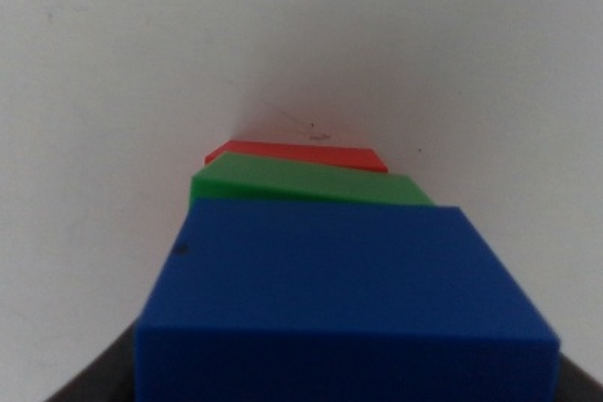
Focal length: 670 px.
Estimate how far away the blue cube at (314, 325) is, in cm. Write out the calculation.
True size ~ 5.5 cm
Edges: (136, 325), (547, 325)
Apparent size = 547 - 136 = 411 px
Distance from the camera = focal length * true size / apparent size = 670 * 5.5 / 411 = 9.0 cm
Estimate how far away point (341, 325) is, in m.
0.090
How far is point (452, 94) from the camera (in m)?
0.226
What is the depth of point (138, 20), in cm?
21.6
